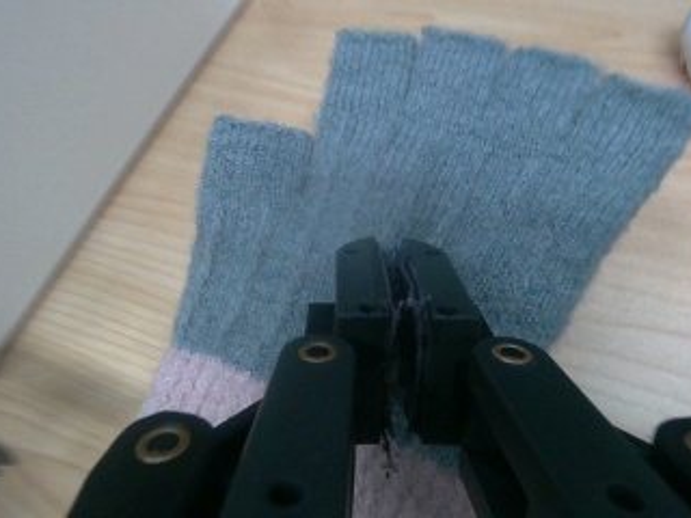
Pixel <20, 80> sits 18 cm from the camera.
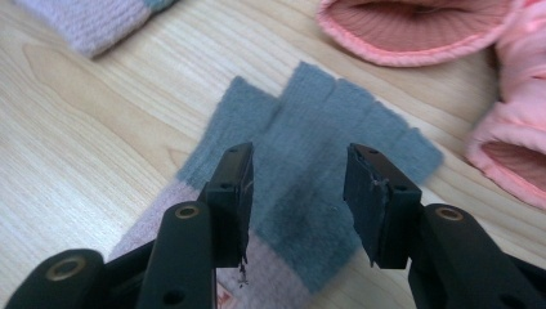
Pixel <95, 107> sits 17 cm from the camera.
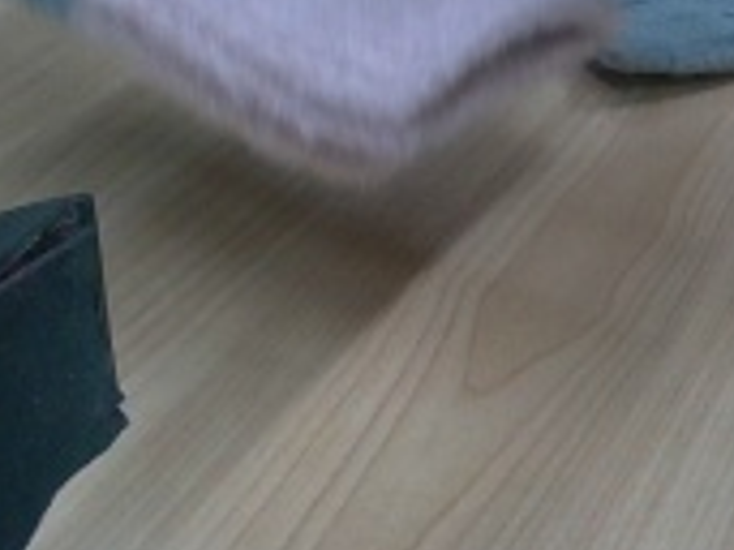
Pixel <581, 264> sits 19 cm from the camera.
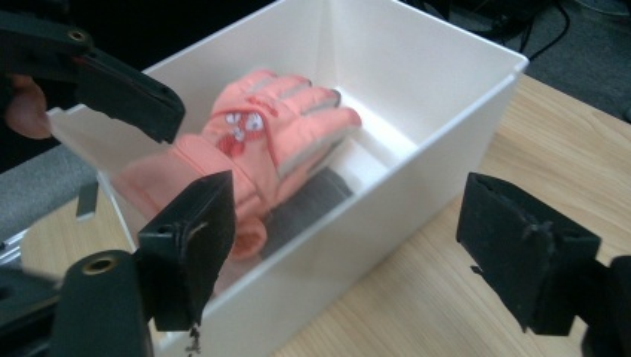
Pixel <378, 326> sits 27 cm from the camera.
